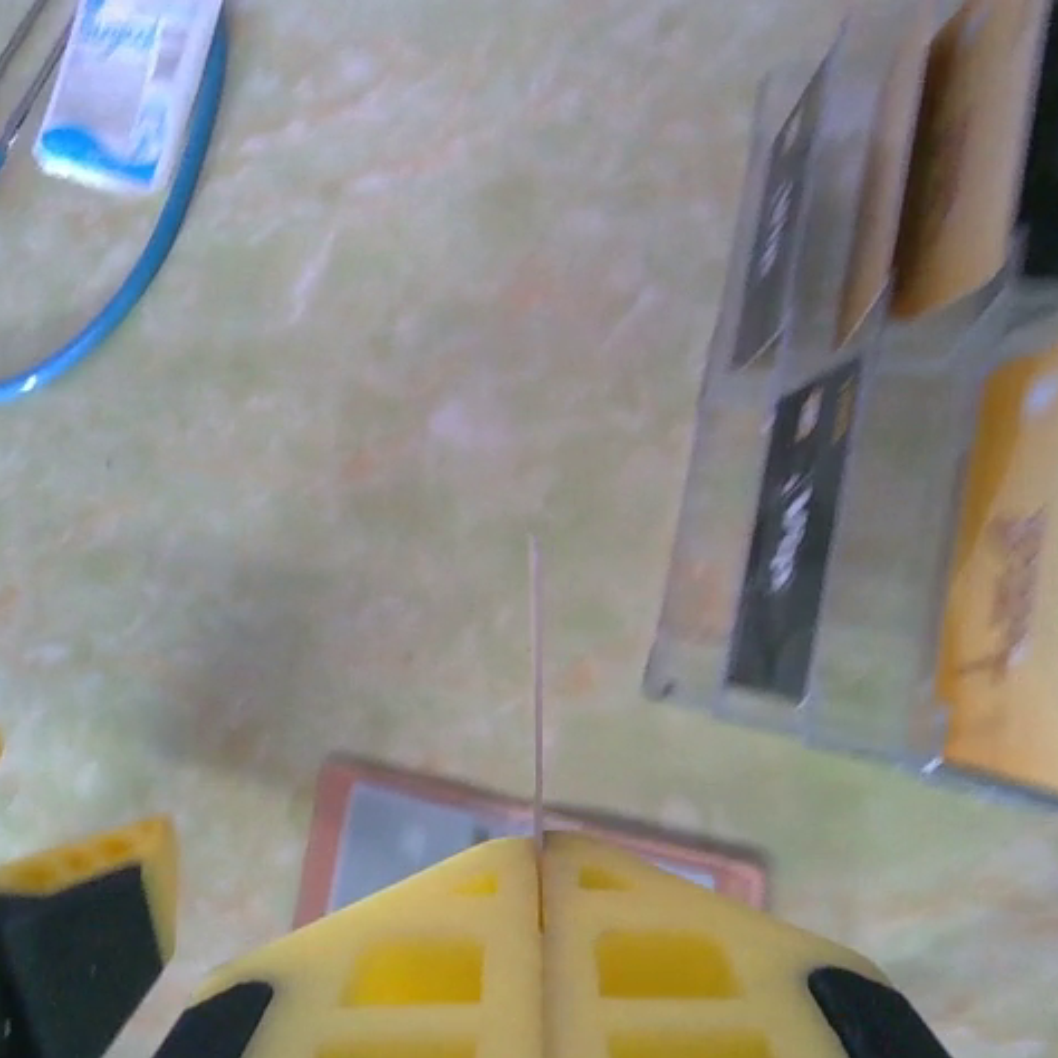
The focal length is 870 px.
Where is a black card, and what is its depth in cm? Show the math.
Position in the image: (771, 652)
Endpoints: (765, 690), (818, 378)
Apparent size = sqrt((818 - 765)^2 + (690 - 378)^2) = 316 px
Actual size: about 8.4 cm
Distance = focal length * actual size / apparent size = 870 * 8.4 / 316 = 23.1 cm
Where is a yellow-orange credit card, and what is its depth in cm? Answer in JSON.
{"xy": [1047, 530], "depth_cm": 16.3}
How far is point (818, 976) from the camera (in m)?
0.062
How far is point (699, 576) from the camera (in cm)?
28.4
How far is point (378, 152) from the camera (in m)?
0.365
